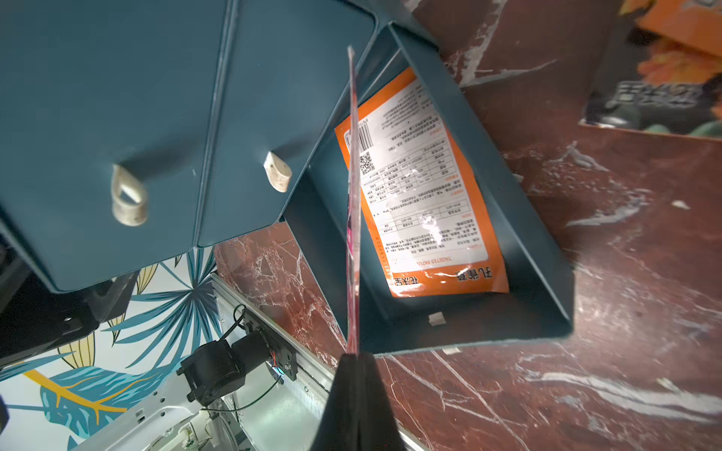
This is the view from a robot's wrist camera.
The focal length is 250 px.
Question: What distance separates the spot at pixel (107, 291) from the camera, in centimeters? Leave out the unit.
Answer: 21.0

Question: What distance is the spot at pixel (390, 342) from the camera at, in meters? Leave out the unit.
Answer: 0.220

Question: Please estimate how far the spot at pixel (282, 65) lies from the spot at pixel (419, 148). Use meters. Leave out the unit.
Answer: 0.124

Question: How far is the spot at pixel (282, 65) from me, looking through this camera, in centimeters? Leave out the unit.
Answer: 11.7

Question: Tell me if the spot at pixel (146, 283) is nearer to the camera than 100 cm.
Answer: yep

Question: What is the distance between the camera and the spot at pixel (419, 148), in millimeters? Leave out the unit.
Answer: 206

